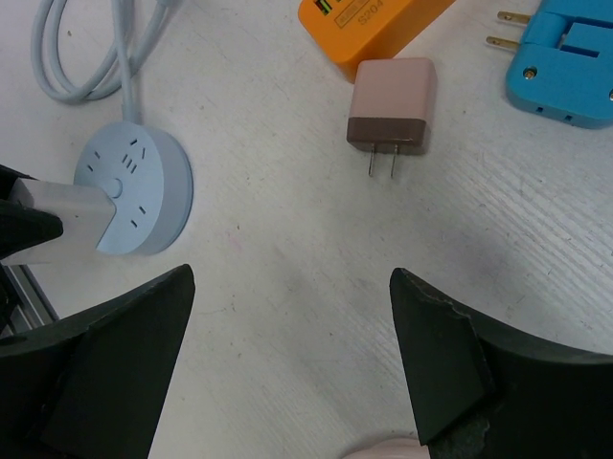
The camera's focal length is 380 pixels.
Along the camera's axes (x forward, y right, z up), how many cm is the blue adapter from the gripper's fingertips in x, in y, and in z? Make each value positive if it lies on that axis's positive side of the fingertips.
[1.9, 12.2, 9.1]

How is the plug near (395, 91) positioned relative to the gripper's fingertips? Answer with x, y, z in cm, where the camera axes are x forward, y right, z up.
[4.1, 5.1, 9.0]

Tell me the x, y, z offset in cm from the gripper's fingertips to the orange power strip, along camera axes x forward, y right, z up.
[4.5, 3.2, 12.3]

